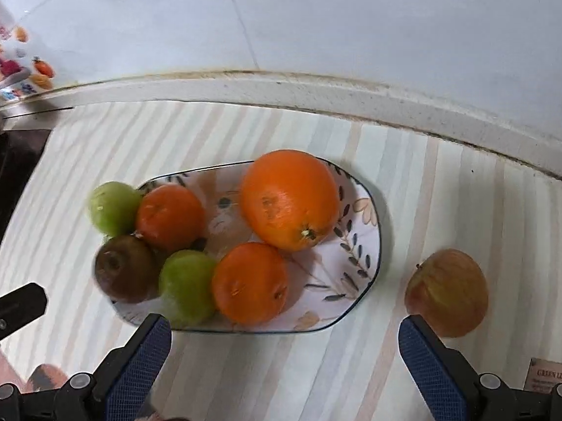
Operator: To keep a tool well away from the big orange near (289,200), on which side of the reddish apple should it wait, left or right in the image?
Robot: right
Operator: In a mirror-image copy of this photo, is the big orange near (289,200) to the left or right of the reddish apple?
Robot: right
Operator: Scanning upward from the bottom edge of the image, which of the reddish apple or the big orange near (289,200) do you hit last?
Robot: the big orange
